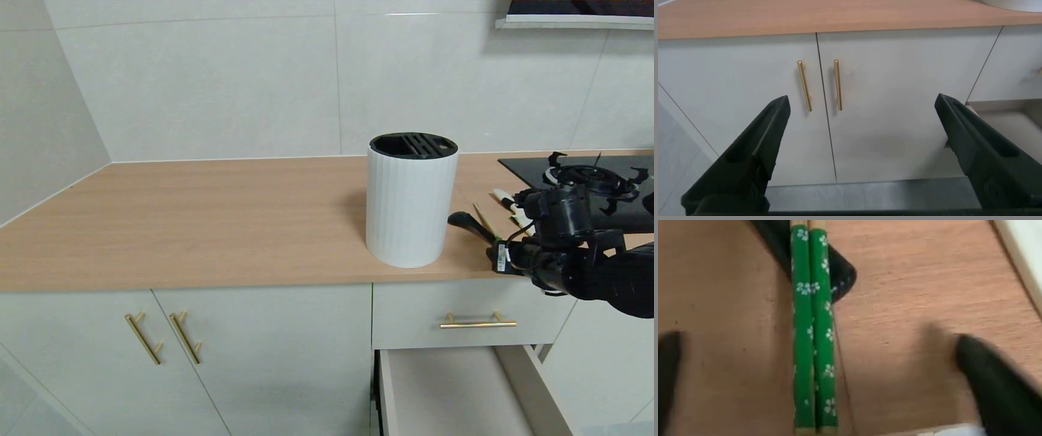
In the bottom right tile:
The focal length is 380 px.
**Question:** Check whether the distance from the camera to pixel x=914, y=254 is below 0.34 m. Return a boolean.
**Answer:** true

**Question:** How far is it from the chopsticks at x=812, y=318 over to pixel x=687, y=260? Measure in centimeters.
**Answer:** About 6.1 cm.

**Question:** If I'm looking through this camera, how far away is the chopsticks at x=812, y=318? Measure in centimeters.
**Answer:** I'd estimate 13.3 cm.

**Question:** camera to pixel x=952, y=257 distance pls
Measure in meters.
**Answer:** Approximately 0.163 m.

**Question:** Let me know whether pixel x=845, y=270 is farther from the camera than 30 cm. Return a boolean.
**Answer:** false

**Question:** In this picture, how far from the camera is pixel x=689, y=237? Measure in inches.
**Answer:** 6.0 in, roughly.

